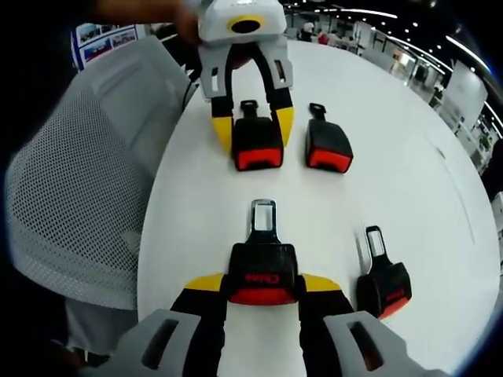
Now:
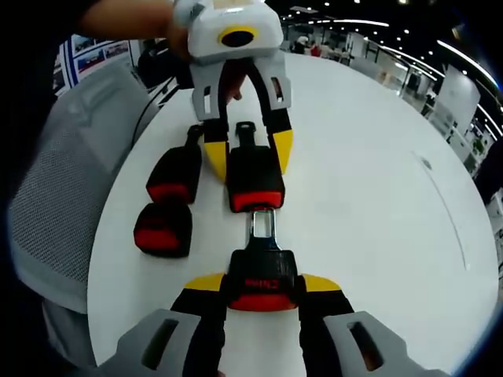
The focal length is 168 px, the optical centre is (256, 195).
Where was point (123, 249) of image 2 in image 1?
[195, 219]
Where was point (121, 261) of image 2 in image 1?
[193, 232]
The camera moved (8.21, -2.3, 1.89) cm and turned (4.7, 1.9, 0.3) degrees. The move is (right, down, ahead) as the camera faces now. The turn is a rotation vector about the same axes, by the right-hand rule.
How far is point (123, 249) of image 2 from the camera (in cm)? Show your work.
Match in image 1: (195, 219)
Lens distortion: too large to triangulate
Estimated depth ≈ 13.5 cm
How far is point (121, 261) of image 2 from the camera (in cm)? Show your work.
Match in image 1: (193, 232)
Lens distortion: too large to triangulate
Estimated depth ≈ 12.7 cm
